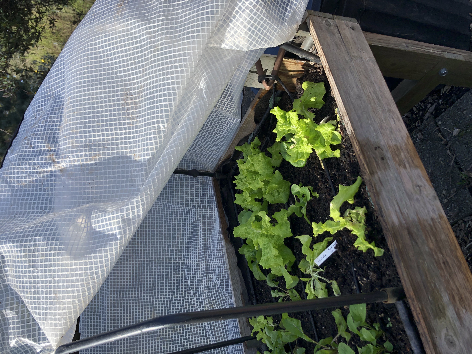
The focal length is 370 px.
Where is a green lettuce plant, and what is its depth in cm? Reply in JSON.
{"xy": [348, 218], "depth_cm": 78.8}
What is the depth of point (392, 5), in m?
1.004
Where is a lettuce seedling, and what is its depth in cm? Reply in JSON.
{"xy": [267, 243], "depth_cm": 99.7}
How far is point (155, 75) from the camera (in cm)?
78.9
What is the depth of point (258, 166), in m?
1.051
